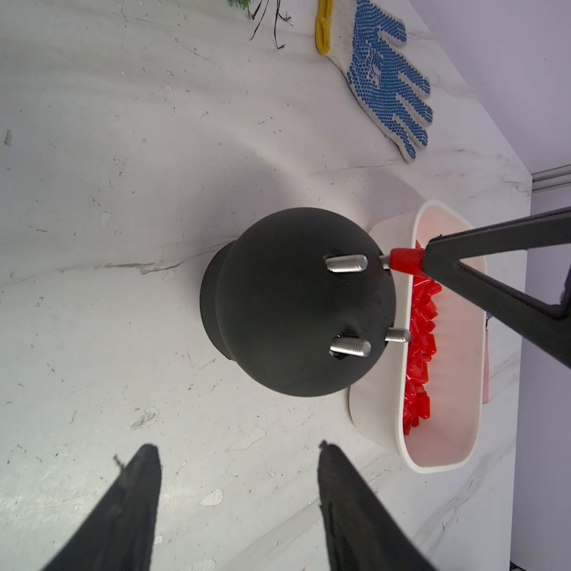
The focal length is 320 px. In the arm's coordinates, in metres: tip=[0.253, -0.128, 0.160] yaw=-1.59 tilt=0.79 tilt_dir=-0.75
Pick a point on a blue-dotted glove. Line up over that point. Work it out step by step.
Blue-dotted glove: pixel (383, 79)
Going straight down, the gripper lands at: (124, 380)
Offset right in the image ≈ 0.285 m
Offset up in the image ≈ 0.302 m
Image right, in the arm's axes = (cos(yaw), sin(yaw)) = (cos(-1.59), sin(-1.59)) = (-0.019, -1.000)
Image up, in the arm's axes = (-sin(yaw), cos(yaw)) = (1.000, -0.019)
Move = offset right * image right + offset up * image up = 0.285 * (-0.019, -1.000) + 0.302 * (1.000, -0.019) = (0.297, -0.291) m
New position = tip + move = (0.253, -0.128) + (0.297, -0.291) = (0.550, -0.419) m
Length of the move = sqrt(0.297^2 + (-0.291)^2) = 0.416 m
Lined up already (within 0.02 m)? 0.416 >= 0.02, so no
